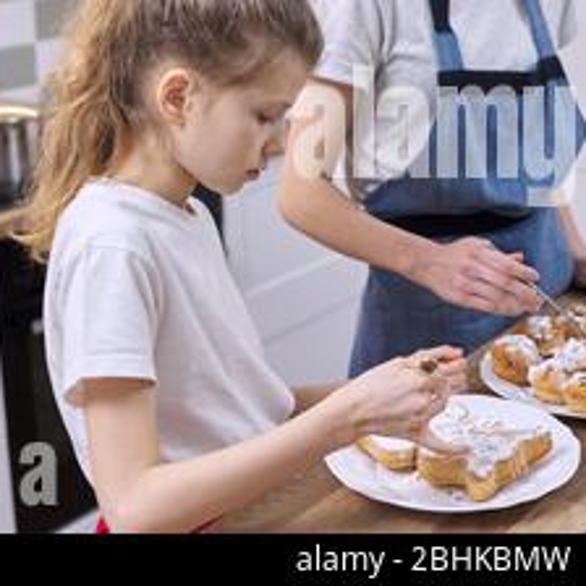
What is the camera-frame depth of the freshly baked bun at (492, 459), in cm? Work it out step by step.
Edge pixels: (416, 449), (534, 469)
Actual span across the view ≈ 9.8 cm
Span in pixels = √((534 − 416)² + (469 − 449)²) = 120 px
Focal length ≈ 1200 px
Distance from the camera = focal length × actual span ÷ span in pixels = 1200 × 9.8 ÷ 120 = 98.0 cm
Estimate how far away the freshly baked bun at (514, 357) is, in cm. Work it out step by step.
Edge pixels: (487, 355), (540, 355)
Actual span across the view ≈ 5.4 cm
Span in pixels = 540 − 487 = 53 px
Distance from the camera = focal length × actual span ÷ span in pixels = 1200 × 5.4 ÷ 53 = 122.3 cm
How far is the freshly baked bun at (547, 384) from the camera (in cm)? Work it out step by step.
Edge pixels: (551, 357), (551, 404)
Actual span across the view ≈ 4.4 cm
Span in pixels = 404 − 357 = 47 px
Distance from the camera = focal length × actual span ÷ span in pixels = 1200 × 4.4 ÷ 47 = 112.3 cm
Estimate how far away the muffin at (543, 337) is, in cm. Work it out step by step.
Edge pixels: (525, 318), (561, 345)
Actual span across the view ≈ 4.7 cm
Span in pixels = √((561 − 525)² + (345 − 318)²) = 45 px
Distance from the camera = focal length × actual span ÷ span in pixels = 1200 × 4.7 ÷ 45 = 125.3 cm
